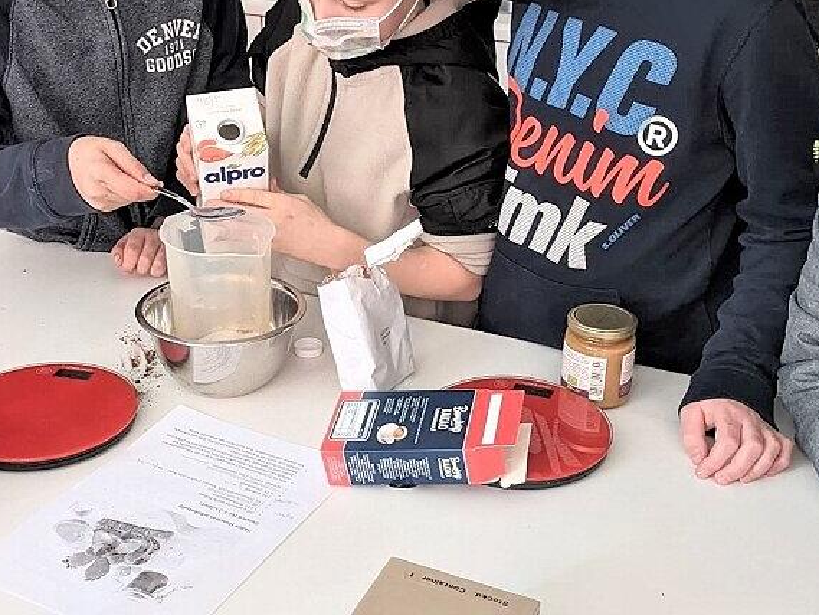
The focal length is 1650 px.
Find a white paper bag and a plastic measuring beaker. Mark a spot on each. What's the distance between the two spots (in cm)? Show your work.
White paper bag: pixel (369, 320), depth ≈ 193.4 cm
Plastic measuring beaker: pixel (219, 275), depth ≈ 201.7 cm
Gap across the image ≈ 19.2 cm
Depth gap = 201.7 - 193.4 = 8.3 cm
Total distance = √(gap across the image² + depth gap²) = √(19.2² + 8.3²) = 20.9 cm
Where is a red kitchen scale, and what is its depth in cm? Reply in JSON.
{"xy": [41, 416], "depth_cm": 191.2}
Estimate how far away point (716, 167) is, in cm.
199.0
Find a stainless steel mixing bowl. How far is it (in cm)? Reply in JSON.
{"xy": [225, 355], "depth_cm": 193.0}
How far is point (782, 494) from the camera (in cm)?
179.6
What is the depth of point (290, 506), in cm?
178.0
